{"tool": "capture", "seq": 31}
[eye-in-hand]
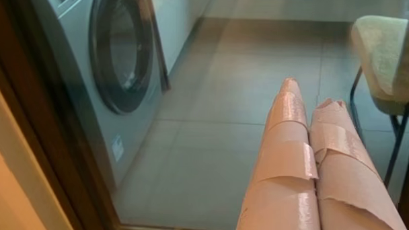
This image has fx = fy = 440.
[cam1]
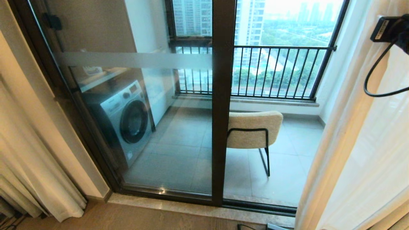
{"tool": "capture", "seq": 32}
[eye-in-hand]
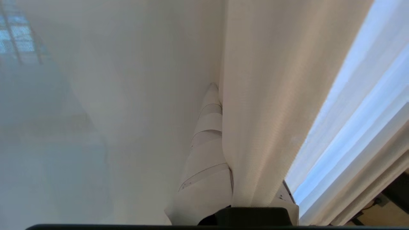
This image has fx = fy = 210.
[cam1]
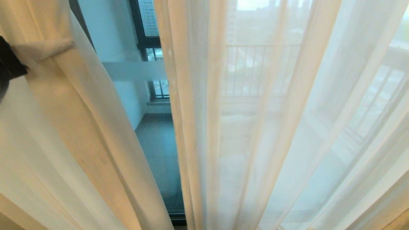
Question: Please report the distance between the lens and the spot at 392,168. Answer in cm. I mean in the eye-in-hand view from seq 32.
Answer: 97.2 centimetres

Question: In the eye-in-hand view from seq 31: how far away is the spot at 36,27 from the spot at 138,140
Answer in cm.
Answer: 34.7 centimetres

